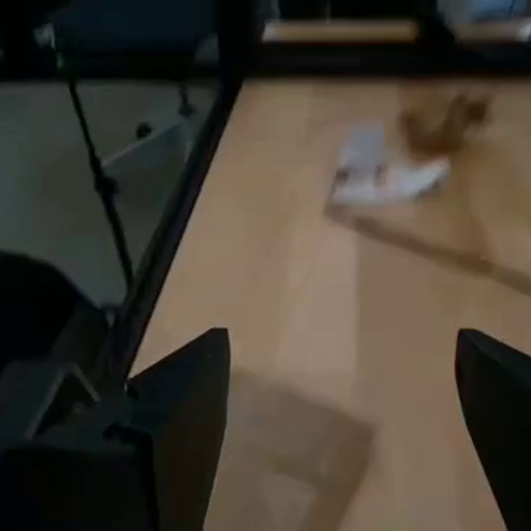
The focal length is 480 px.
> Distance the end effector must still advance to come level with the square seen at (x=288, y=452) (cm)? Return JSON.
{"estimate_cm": 7.9}
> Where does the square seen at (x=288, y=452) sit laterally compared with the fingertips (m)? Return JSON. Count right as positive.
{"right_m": -0.013}
